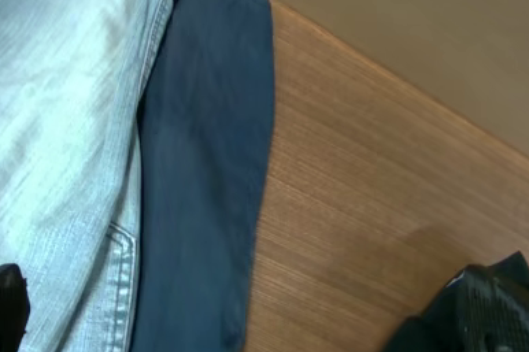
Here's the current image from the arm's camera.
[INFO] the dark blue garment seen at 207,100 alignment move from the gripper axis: 0.031 meters left, then 0.067 meters down
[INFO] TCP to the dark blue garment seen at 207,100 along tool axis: 0.267 meters
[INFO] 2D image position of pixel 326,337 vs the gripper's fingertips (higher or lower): lower
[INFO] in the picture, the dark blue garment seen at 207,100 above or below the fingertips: above
